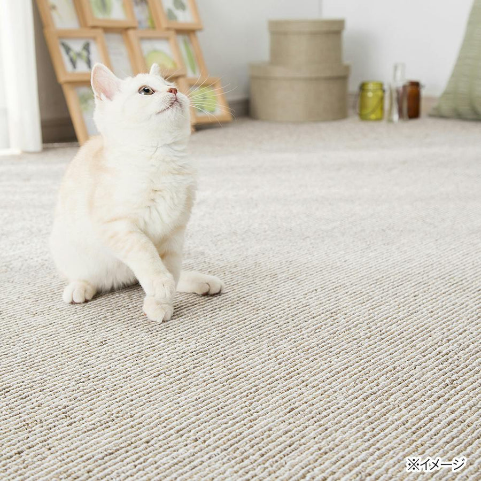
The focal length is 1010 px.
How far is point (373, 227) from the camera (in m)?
2.423
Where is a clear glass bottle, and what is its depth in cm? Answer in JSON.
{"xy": [396, 93], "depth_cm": 364.9}
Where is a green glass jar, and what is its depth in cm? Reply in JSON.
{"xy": [371, 101], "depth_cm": 368.9}
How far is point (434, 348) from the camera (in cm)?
198.8
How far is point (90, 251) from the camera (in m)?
2.100
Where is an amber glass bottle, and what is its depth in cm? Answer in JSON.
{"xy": [412, 100], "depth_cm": 366.5}
